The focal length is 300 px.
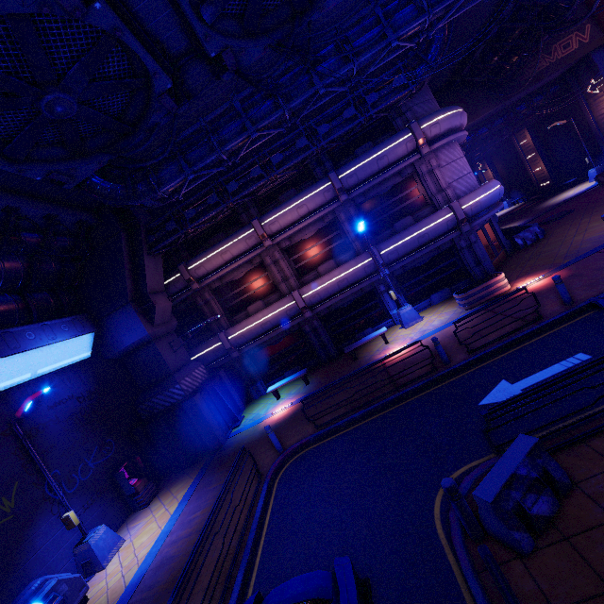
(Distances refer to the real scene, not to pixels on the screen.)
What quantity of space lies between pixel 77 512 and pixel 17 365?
5.88 metres

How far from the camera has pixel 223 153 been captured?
10.2 m

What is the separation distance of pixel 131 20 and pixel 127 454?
627 inches

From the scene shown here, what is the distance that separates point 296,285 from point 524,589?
15053mm

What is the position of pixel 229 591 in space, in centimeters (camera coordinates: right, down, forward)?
(-156, 625, 653)

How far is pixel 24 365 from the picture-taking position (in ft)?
37.6

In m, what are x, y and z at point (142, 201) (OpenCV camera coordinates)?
(-5.51, -3.46, 10.41)

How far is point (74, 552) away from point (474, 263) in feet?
70.7

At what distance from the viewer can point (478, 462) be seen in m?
6.48

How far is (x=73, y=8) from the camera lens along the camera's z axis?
5.52m

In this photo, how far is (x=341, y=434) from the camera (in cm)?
1038

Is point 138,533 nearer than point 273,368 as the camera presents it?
Yes

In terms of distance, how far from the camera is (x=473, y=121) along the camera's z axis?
23.5 metres

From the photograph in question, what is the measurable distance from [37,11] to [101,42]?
1.31 m

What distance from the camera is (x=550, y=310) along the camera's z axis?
33.7 ft

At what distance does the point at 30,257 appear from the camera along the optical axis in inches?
486

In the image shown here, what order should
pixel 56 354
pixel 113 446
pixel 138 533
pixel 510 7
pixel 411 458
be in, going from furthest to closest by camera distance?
pixel 510 7, pixel 113 446, pixel 56 354, pixel 138 533, pixel 411 458

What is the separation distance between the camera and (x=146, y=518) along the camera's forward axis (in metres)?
11.7

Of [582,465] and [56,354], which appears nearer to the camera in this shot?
[582,465]

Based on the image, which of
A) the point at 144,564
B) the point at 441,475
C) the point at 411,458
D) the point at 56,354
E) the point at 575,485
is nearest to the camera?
the point at 575,485

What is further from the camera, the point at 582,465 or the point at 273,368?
the point at 273,368

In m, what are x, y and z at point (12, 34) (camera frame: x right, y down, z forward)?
(-5.69, -5.26, 5.94)

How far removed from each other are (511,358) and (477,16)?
60.6ft
